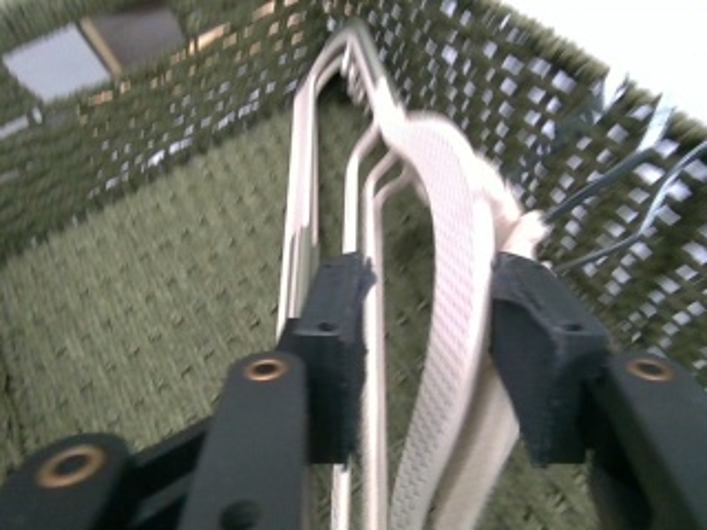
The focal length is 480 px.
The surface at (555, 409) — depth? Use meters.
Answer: 0.074 meters
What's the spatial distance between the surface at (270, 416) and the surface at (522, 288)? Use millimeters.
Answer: 51 millimeters
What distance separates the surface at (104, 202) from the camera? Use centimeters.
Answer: 30.6 centimeters
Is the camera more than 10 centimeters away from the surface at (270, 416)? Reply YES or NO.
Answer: NO
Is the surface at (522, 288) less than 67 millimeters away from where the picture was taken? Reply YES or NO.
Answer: NO
